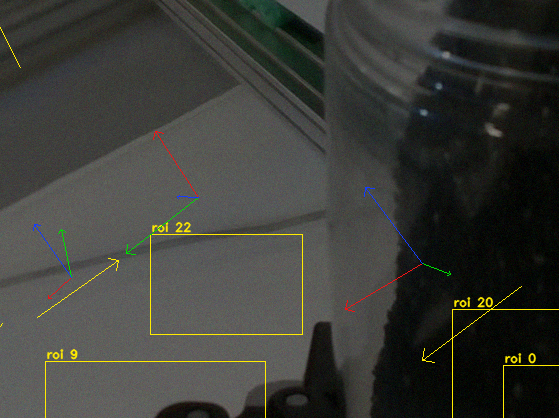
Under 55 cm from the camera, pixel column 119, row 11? nope
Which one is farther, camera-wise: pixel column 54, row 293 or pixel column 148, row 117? pixel column 148, row 117
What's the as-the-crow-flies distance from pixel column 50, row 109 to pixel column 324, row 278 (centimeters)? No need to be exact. about 47 cm
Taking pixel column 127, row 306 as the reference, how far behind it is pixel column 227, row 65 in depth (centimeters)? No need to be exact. about 19 cm
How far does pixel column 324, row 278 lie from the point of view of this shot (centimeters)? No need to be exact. about 71 cm
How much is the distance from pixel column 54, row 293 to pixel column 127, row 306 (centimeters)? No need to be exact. about 8 cm
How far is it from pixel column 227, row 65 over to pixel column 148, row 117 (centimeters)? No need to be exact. about 11 cm
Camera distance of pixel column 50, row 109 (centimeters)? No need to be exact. about 101 cm
